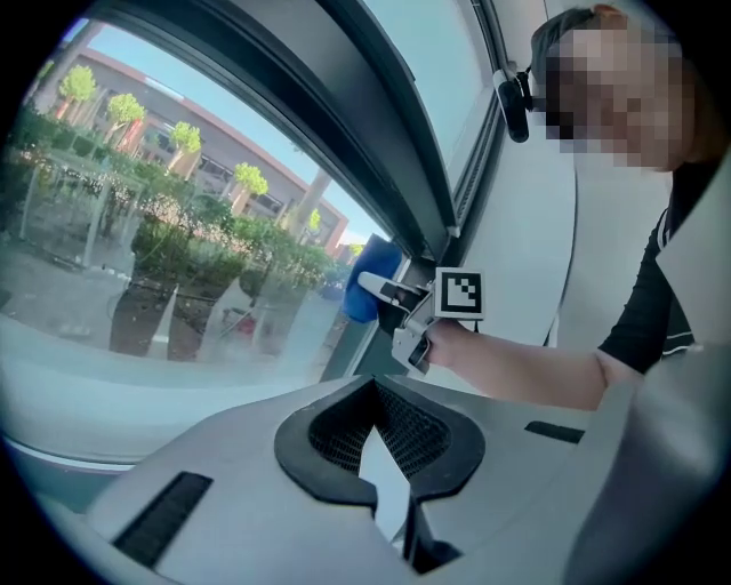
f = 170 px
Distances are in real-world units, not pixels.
(1) Now find how far the spot at pixel (x=279, y=199) is from the spot at pixel (x=443, y=403).
Solution: 10.9 in
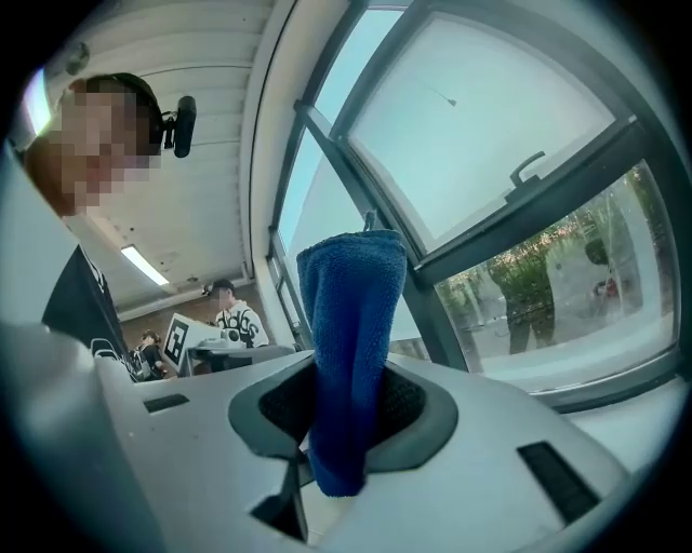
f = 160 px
(2) Now find how far the spot at pixel (x=448, y=339) is from the spot at pixel (x=347, y=345).
Solution: 26.4 in
